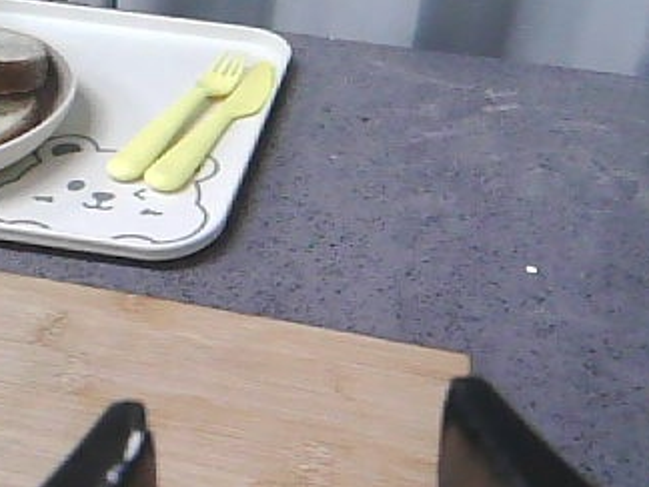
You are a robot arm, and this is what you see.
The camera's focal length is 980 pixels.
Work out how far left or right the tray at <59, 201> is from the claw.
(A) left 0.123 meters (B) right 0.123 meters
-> (A)
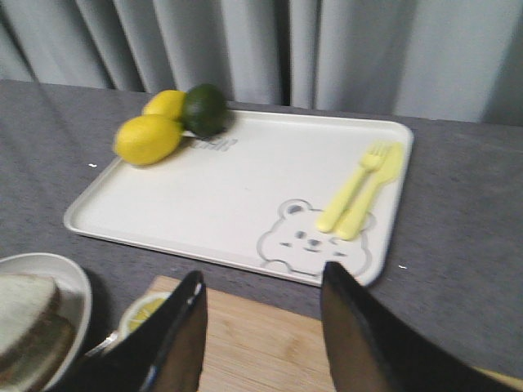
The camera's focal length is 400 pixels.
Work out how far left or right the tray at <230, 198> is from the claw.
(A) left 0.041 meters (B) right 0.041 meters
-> (A)
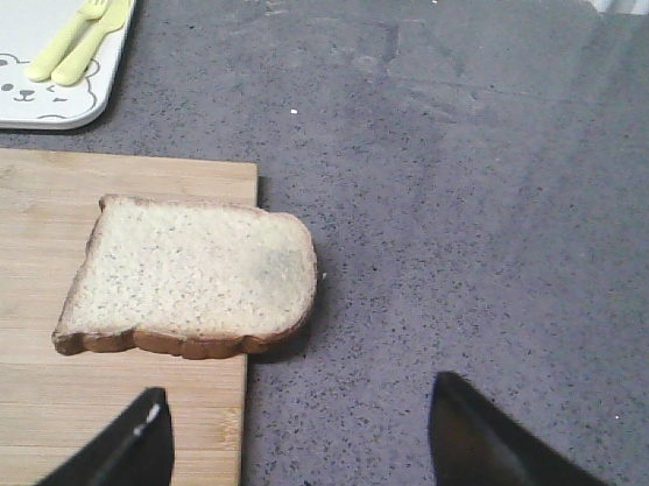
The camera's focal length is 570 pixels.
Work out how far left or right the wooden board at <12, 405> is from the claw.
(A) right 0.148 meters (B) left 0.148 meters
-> (B)
